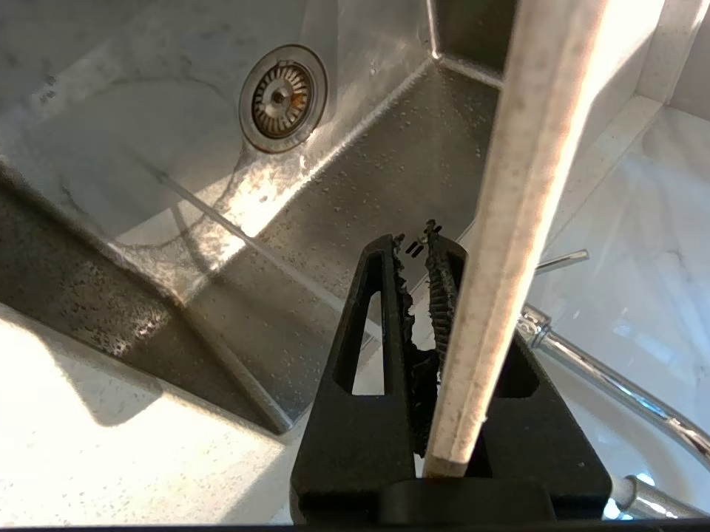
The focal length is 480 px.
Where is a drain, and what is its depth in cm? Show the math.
Position in the image: (285, 83)
Edge pixels: (267, 151), (298, 46)
Apparent span = √((298 - 267)² + (151 - 46)²) = 109 px
True span ≈ 11.7 cm
Depth = focal length · true span / apparent span = 480 · 11.7 / 109 = 51.5 cm
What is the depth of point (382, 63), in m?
0.59
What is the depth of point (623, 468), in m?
0.48
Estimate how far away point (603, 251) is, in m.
0.59
